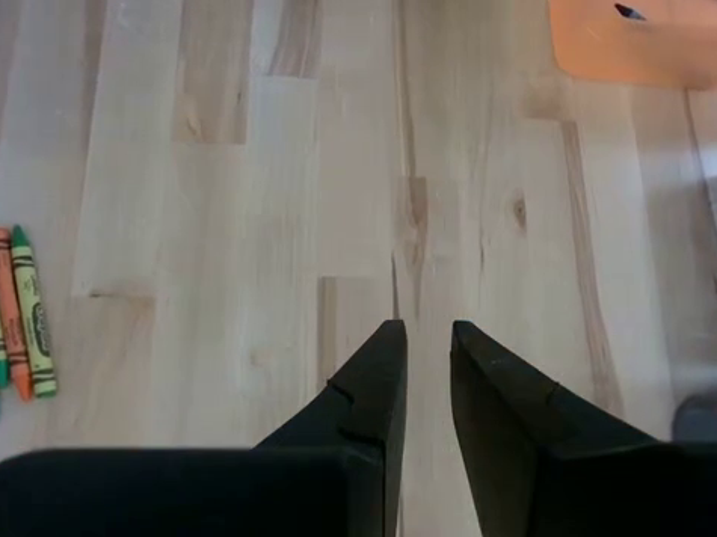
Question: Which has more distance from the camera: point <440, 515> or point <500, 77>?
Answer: point <500, 77>

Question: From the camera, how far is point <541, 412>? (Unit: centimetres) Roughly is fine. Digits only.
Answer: 7

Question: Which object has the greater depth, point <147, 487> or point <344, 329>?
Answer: point <344, 329>

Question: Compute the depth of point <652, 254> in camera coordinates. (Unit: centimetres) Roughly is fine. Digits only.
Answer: 31

